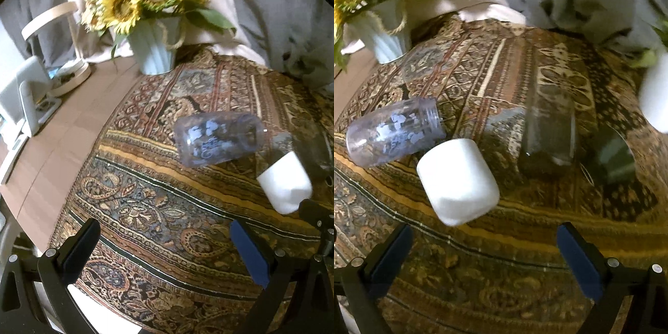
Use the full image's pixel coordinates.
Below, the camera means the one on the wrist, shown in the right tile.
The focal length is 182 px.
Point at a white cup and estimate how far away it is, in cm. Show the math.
Position in the image: (458, 181)
Endpoints: (439, 144), (476, 218)
Size in pixels = √((476 - 439)² + (218 - 144)²) = 83 px
Physical size ≈ 7.2 cm
Depth = focal length × physical size / size in pixels = 182 × 7.2 / 83 = 15.8 cm
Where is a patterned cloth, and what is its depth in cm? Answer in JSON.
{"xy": [511, 265], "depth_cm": 17.4}
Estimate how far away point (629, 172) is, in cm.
15.2
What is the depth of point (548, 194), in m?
0.200
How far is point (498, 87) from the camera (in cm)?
26.8
